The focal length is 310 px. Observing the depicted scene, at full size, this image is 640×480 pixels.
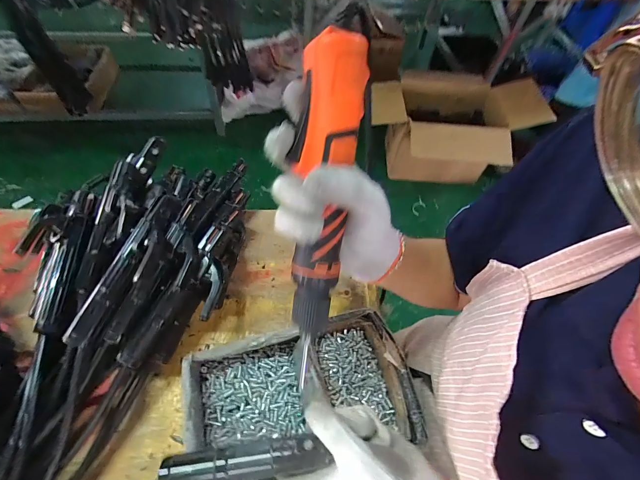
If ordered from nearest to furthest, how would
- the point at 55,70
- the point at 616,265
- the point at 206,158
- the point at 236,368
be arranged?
the point at 616,265
the point at 236,368
the point at 55,70
the point at 206,158

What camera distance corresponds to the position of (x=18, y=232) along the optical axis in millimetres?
506

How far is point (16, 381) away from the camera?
348mm

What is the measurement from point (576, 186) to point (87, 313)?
0.46m

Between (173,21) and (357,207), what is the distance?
129.7 cm

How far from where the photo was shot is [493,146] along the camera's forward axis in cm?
138.7

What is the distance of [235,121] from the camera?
6.016ft

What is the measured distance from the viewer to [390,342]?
39.0cm

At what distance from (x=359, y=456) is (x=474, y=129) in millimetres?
1439

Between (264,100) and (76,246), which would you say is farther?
(264,100)

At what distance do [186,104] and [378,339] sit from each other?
1.81 meters

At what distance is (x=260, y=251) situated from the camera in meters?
0.52

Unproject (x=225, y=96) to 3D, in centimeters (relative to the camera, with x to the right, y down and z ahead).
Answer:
(-53.0, -80.2, 173.9)

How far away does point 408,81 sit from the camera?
1.48 metres

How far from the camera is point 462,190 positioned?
1.52 m

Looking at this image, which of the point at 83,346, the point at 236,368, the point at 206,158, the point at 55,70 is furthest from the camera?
the point at 206,158

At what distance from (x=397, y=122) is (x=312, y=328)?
4.327ft

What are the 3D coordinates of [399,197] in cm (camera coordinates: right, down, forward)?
(40.1, -21.5, 157.9)

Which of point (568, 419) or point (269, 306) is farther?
point (269, 306)

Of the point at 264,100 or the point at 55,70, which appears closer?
the point at 55,70

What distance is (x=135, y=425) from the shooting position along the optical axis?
0.37 m

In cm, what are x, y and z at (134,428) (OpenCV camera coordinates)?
(-22.8, 23.2, 36.6)

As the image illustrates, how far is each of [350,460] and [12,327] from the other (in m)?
0.49
